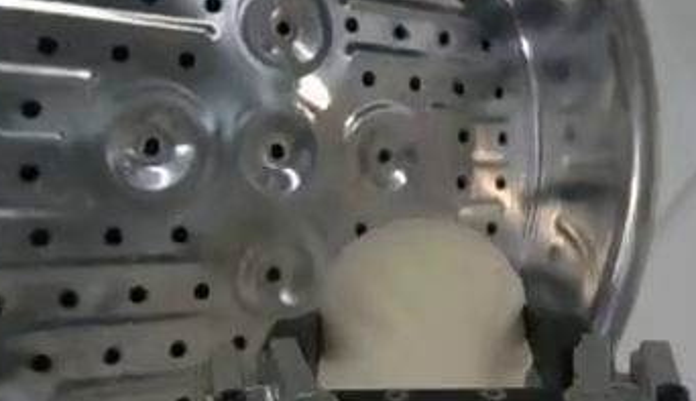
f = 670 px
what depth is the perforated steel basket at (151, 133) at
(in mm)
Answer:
263 mm
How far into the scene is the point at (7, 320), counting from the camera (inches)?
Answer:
9.7 in
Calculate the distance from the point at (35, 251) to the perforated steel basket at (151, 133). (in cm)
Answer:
5.9 cm
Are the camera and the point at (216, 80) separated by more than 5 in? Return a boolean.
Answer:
true
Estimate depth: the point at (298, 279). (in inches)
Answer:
11.5 in
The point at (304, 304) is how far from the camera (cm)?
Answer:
29.3 cm
